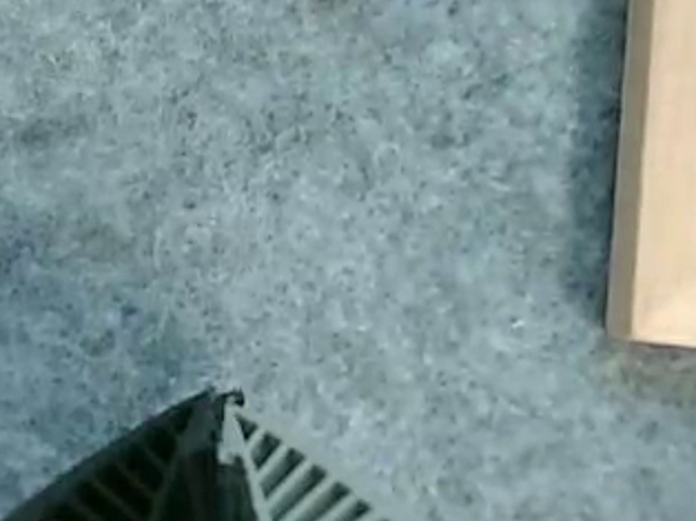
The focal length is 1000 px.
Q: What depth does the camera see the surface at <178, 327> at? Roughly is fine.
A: 13 centimeters.
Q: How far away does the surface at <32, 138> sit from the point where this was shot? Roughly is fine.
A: 13 centimeters.
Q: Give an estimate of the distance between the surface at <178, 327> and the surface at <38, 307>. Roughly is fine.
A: 2 centimeters.
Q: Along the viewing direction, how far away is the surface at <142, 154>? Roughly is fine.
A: 13 centimeters.
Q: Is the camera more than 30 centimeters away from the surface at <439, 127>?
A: Nope.
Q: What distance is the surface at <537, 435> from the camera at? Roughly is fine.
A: 14 centimeters.
